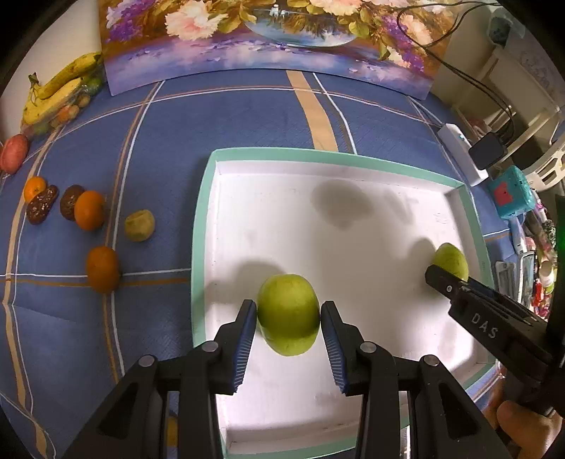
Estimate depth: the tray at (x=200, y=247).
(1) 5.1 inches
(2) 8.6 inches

1

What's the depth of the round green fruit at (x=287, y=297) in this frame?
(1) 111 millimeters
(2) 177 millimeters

1

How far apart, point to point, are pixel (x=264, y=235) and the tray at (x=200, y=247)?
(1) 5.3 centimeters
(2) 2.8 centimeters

1

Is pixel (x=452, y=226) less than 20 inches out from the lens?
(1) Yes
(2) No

1

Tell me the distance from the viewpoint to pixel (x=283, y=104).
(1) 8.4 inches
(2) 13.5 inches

1

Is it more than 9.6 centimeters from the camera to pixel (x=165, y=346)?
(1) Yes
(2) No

1

